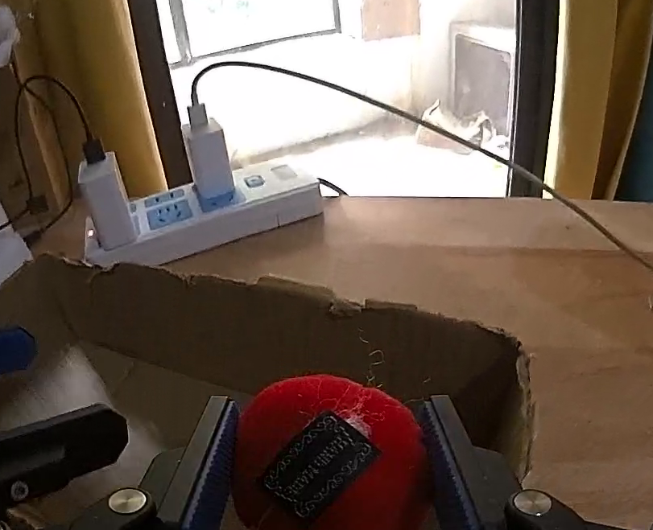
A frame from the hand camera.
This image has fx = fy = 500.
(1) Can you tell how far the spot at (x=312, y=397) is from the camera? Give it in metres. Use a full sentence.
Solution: The spot at (x=312, y=397) lies at roughly 0.112 m from the camera.
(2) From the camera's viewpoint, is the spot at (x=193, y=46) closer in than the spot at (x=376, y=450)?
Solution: no
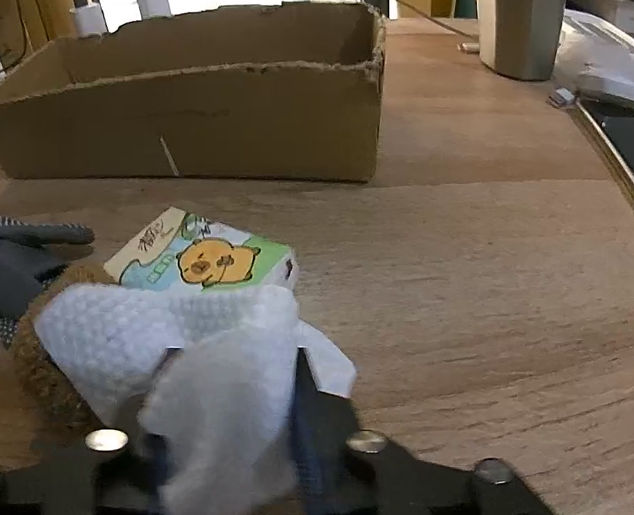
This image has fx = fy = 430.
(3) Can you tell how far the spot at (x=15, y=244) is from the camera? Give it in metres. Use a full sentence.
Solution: The spot at (x=15, y=244) lies at roughly 0.167 m from the camera.
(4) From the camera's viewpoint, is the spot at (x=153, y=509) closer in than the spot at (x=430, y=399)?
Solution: yes
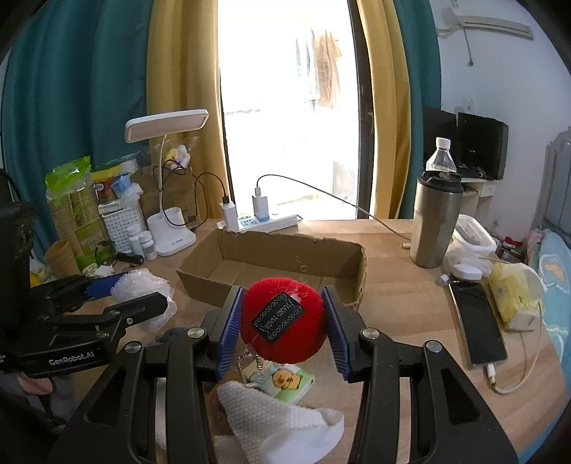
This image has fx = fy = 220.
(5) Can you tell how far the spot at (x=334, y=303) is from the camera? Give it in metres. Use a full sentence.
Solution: The spot at (x=334, y=303) lies at roughly 0.099 m from the camera.
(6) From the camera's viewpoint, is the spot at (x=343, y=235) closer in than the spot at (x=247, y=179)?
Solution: yes
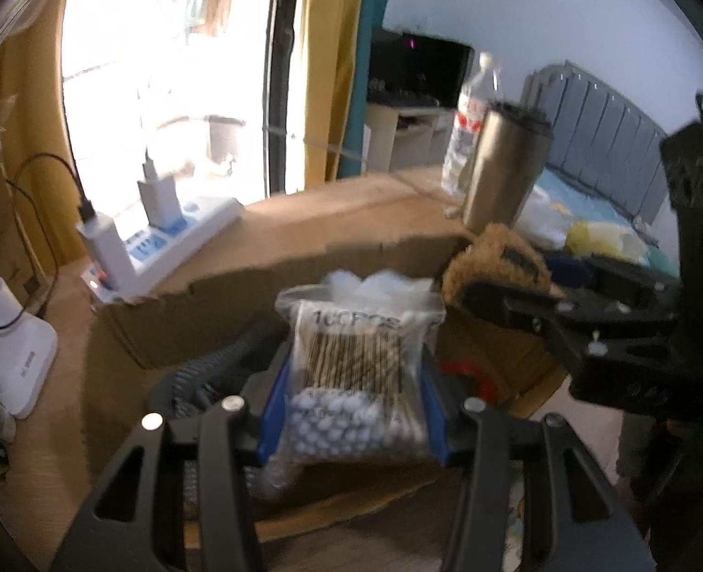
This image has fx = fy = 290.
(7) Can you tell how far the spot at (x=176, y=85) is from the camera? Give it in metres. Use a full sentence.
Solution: The spot at (x=176, y=85) lies at roughly 0.994 m from the camera.
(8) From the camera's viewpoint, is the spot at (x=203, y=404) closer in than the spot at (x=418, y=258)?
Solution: yes
